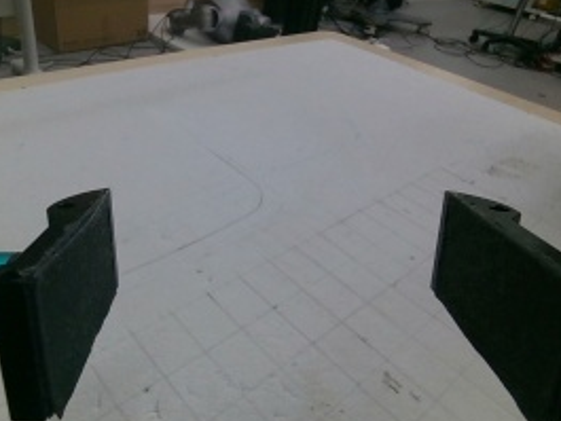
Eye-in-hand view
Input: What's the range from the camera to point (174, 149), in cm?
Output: 31.0 cm
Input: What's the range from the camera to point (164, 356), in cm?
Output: 18.0 cm
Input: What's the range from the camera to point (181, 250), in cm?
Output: 23.0 cm
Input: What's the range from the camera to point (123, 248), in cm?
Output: 22.4 cm
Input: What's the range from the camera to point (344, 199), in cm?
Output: 29.5 cm
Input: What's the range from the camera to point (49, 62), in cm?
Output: 200.7 cm
